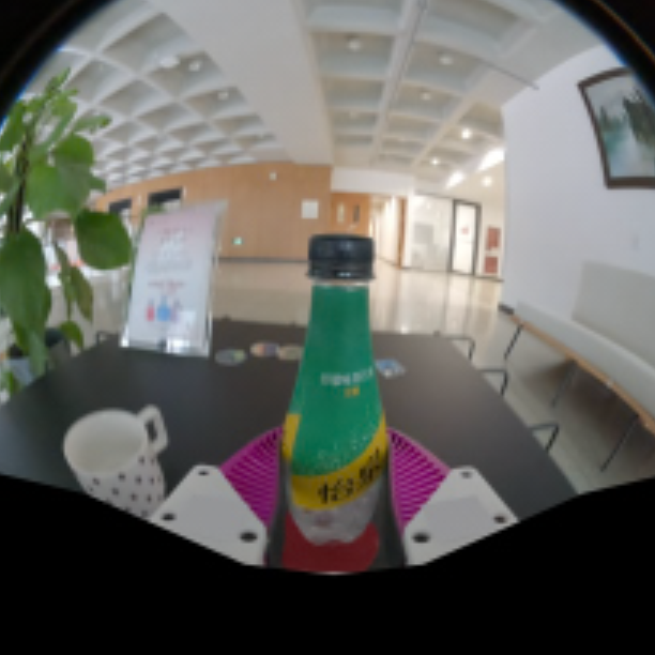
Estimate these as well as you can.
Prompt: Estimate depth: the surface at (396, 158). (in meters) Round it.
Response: 5.96 m.

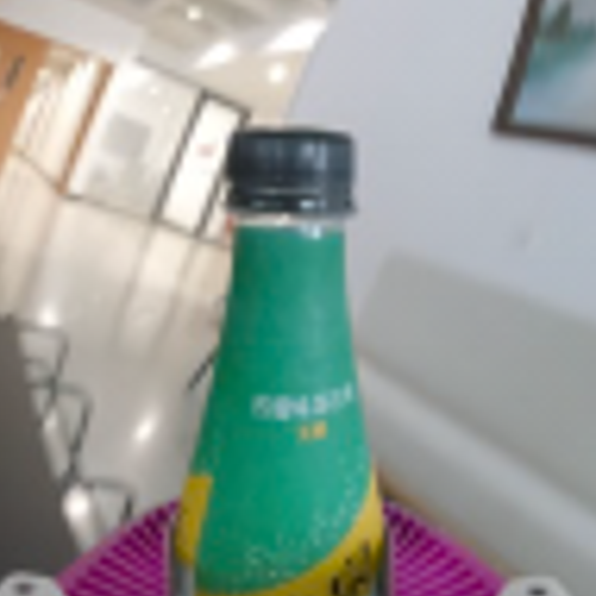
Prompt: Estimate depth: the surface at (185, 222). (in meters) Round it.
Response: 7.39 m.

